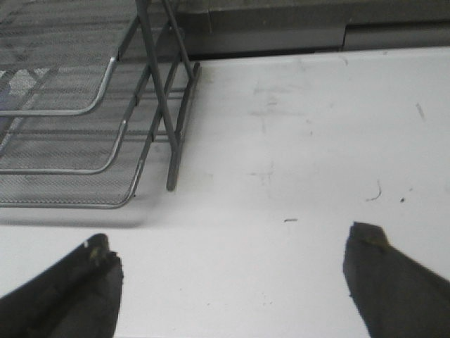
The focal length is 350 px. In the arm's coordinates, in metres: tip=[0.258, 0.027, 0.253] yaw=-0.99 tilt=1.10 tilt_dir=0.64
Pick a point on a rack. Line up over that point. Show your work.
Rack: pixel (83, 110)
Where the gripper would land: below the picture
Gap right in the picture ~ -0.143 m
Gap up in the picture ~ 0.194 m
Picture right, in the arm's axes = (cos(yaw), sin(yaw)) = (cos(-0.99), sin(-0.99)) = (0.549, -0.836)
Picture up, in the arm's axes = (-sin(yaw), cos(yaw)) = (0.836, 0.549)
Move = gap right * picture right + gap up * picture up = -0.143 * (0.549, -0.836) + 0.194 * (0.836, 0.549) = (0.084, 0.226) m
New position = tip + move = (0.258, 0.027) + (0.084, 0.226) = (0.342, 0.253) m
Distance to move = sqrt(0.084**2 + 0.226**2) = 0.241 m
Lined up before the move (within 0.02 m)? 0.241 >= 0.02, so no
